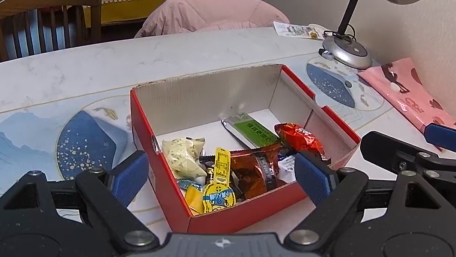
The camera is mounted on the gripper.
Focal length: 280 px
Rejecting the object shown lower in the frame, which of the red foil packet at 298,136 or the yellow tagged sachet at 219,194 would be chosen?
The red foil packet.
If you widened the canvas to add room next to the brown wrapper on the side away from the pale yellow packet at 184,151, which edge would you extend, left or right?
Right.
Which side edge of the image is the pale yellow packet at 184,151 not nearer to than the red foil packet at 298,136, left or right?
Right.
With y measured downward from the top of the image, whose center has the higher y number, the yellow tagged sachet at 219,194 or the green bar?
The yellow tagged sachet.
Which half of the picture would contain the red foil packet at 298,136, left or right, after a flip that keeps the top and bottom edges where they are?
Left.
